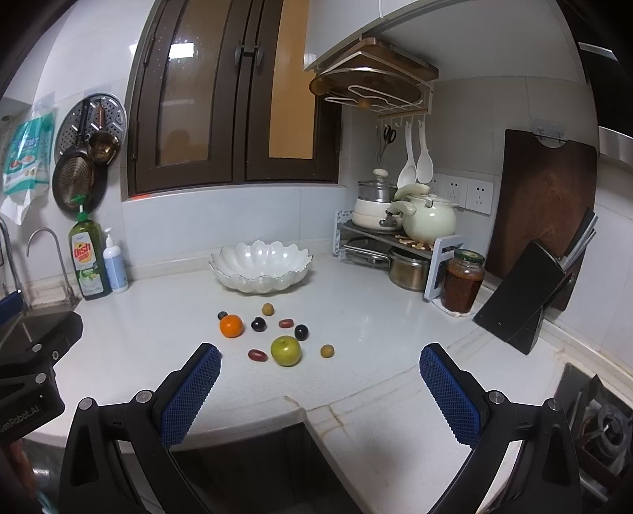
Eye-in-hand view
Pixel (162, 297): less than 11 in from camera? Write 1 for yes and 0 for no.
0
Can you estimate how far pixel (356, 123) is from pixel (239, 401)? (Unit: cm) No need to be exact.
~90 cm
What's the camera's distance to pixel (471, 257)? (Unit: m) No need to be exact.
~0.49 m
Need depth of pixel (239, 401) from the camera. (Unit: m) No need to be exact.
~0.29 m
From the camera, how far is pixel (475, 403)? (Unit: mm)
~61 mm
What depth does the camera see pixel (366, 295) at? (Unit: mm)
~624 mm
